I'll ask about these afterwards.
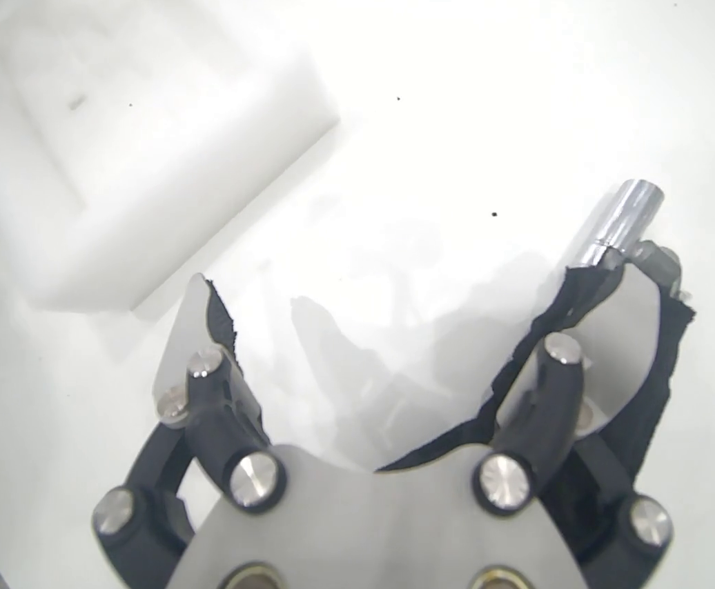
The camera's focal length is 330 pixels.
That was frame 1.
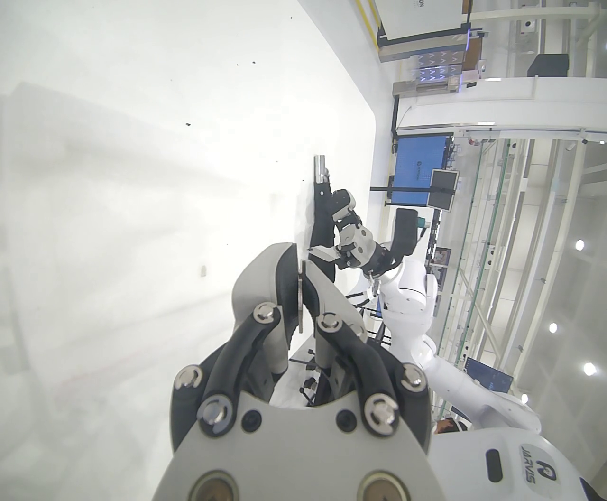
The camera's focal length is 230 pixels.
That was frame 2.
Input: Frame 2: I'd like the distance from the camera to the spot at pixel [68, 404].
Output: approx. 15.0 cm
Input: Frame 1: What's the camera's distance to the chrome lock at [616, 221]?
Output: approx. 12.9 cm
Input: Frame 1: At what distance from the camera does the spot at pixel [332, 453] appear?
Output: approx. 15.8 cm
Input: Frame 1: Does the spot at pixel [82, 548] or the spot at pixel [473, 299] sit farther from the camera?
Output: the spot at pixel [82, 548]
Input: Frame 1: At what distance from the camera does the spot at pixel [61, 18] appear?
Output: approx. 20.2 cm
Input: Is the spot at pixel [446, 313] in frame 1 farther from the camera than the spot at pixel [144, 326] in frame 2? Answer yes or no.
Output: no
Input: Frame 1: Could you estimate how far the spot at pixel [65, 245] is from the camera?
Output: approx. 14.1 cm
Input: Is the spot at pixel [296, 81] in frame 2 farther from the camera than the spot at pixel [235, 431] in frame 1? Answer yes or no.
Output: yes
